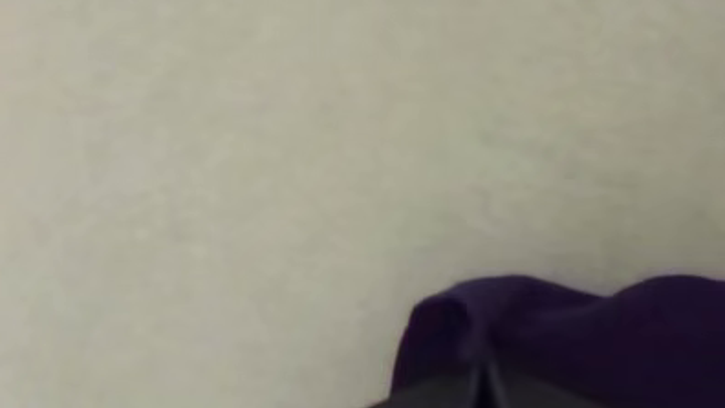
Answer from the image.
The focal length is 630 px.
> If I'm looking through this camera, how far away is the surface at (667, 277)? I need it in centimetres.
18 cm
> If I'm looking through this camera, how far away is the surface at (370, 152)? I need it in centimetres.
21 cm
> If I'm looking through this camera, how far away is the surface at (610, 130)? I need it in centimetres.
20 cm
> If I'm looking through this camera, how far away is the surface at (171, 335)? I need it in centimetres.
20 cm
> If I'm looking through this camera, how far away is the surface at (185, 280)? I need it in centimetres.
20 cm
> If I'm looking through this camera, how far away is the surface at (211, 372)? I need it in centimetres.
19 cm
